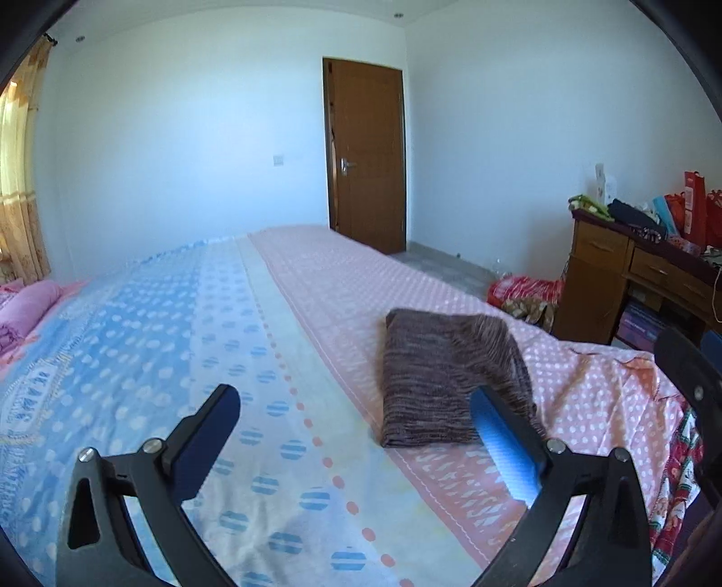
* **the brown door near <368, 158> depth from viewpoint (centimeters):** 238.0
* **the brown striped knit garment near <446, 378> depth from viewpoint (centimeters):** 33.6
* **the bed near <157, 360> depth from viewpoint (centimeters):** 42.6
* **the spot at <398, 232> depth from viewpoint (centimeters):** 288.1
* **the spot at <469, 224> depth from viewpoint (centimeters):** 218.9
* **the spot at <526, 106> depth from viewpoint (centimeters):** 128.3
